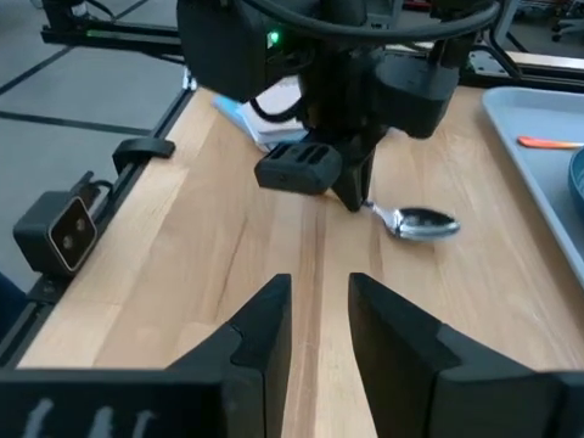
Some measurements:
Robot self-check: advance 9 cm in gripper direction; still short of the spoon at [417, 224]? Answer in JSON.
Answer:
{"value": true}
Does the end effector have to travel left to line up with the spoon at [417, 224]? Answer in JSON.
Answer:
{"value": false}
